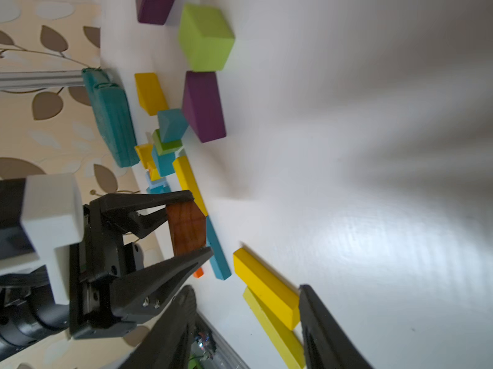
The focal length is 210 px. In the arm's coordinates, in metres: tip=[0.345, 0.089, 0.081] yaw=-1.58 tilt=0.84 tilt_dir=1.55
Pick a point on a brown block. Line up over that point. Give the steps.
Brown block: pixel (186, 230)
Where the gripper would land: (325, 228)
Error right in the picture ≈ -0.109 m
Error up in the picture ≈ -0.041 m
Picture right, in the arm's axes = (cos(yaw), sin(yaw)) = (cos(-1.58), sin(-1.58)) = (-0.009, -1.000)
Picture up, in the arm's axes = (-sin(yaw), cos(yaw)) = (1.000, -0.009)
Move = error right × picture right + error up × picture up = -0.109 × (-0.009, -1.000) + (-0.041) × (1.000, -0.009) = (-0.040, 0.109) m
New position = tip + move = (0.345, 0.089) + (-0.040, 0.109) = (0.305, 0.198) m
Distance to move = √((-0.040)² + 0.109²) = 0.116 m
Lined up already (within 0.02 m)? 0.116 ≥ 0.02, so no
